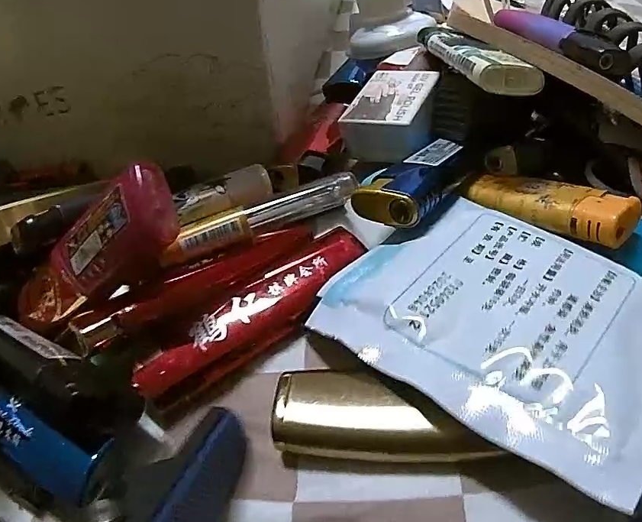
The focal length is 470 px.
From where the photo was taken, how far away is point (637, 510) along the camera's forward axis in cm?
7.1

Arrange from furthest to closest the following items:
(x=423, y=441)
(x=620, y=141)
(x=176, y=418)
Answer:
(x=620, y=141)
(x=176, y=418)
(x=423, y=441)

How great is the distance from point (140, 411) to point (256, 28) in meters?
0.122

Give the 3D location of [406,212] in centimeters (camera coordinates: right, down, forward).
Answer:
(2.4, -1.4, 13.3)

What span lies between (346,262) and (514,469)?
7.6 centimetres

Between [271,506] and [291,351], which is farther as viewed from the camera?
[291,351]

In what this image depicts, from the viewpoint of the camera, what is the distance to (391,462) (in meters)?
0.102

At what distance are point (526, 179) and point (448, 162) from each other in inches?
1.09

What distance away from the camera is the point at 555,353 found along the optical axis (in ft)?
0.314

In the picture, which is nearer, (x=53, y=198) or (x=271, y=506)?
(x=271, y=506)

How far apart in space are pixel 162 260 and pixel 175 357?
0.028m

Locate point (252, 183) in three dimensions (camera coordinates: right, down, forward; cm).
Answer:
(-2.4, -2.6, 15.9)

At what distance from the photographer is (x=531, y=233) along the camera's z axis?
0.123 m

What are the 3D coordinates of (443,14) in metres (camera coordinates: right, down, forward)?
(0.073, -0.163, 0.273)

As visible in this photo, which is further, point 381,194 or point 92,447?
point 381,194

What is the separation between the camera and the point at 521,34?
0.186 meters

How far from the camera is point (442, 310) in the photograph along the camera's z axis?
0.114 meters

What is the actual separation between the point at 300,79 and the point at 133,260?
4.92 inches

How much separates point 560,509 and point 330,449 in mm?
55

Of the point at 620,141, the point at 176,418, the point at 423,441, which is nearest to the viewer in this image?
the point at 423,441

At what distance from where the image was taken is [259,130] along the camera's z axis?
0.582 ft

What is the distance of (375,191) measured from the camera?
0.448 ft

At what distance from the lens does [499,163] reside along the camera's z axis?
0.515ft
